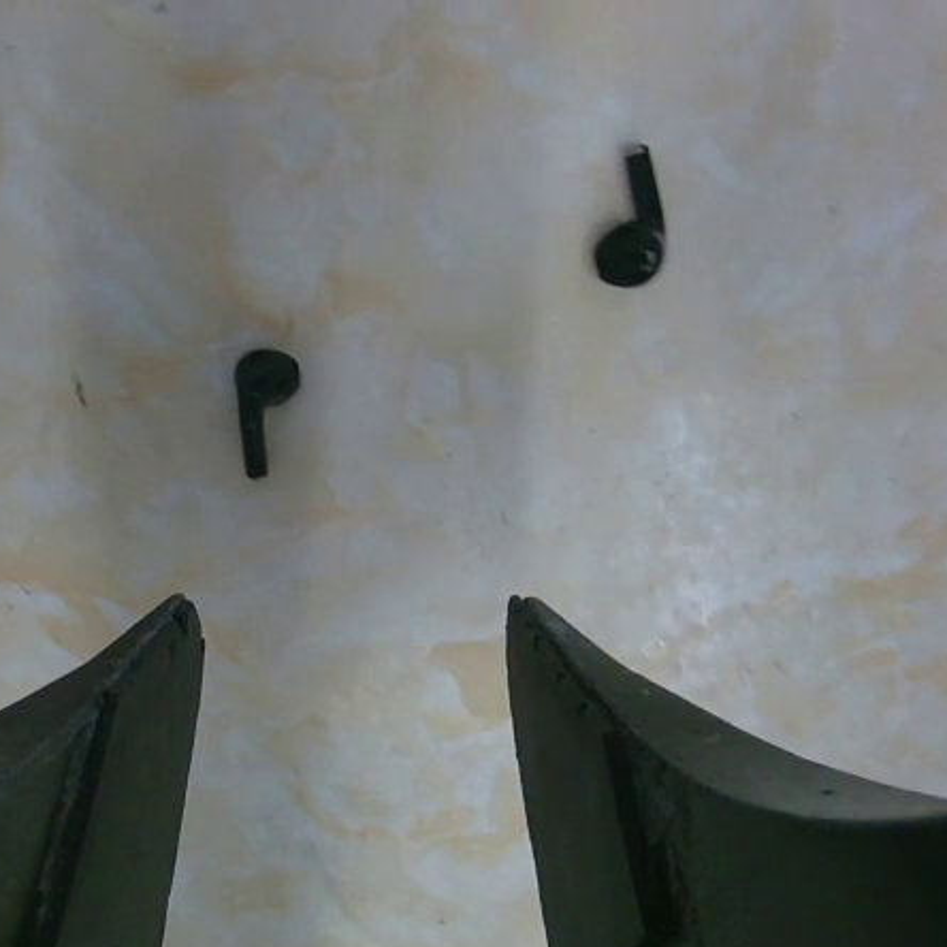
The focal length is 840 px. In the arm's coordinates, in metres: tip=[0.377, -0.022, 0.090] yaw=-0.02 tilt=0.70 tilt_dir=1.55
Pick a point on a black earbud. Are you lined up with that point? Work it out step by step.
Black earbud: at (628, 254)
Going straight down, the gripper lands at: (361, 539)
Error right in the image ~ 0.065 m
Error up in the image ~ 0.071 m
Image right, in the arm's axes = (cos(yaw), sin(yaw)) = (cos(-0.02), sin(-0.02)) = (1.000, -0.020)
Image up, in the arm's axes = (-sin(yaw), cos(yaw)) = (0.020, 1.000)
Move = error right * image right + error up * image up = 0.065 * (1.000, -0.020) + 0.071 * (0.020, 1.000) = (0.066, 0.070) m
New position = tip + move = (0.377, -0.022) + (0.066, 0.070) = (0.443, 0.048) m
Distance to move = sqrt(0.066**2 + 0.070**2) = 0.096 m
Lined up (within 0.02 m)? 0.096 >= 0.02, so no
